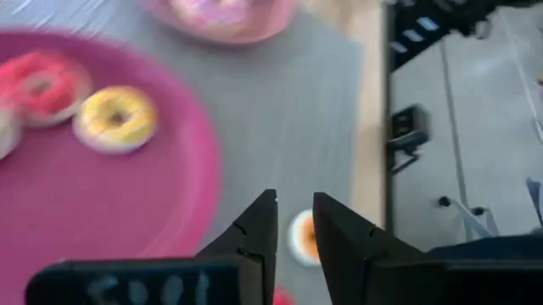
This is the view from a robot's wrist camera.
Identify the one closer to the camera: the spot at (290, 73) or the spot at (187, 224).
Between the spot at (290, 73) and the spot at (187, 224), the one closer to the camera is the spot at (187, 224).
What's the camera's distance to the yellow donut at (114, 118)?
Seen from the camera, the yellow donut at (114, 118) lies at a depth of 22.3 centimetres.
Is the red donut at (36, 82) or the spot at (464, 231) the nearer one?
Between the red donut at (36, 82) and the spot at (464, 231), the one that comes first in depth is the red donut at (36, 82).
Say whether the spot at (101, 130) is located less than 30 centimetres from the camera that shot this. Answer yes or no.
yes
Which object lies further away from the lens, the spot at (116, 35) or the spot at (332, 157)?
Seen from the camera, of the spot at (116, 35) and the spot at (332, 157) the further one is the spot at (332, 157).
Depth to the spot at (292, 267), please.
The depth at the spot at (292, 267) is 28.4 centimetres.
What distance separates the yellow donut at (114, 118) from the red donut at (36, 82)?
The red donut at (36, 82) lies at a distance from the yellow donut at (114, 118) of about 5.7 centimetres.
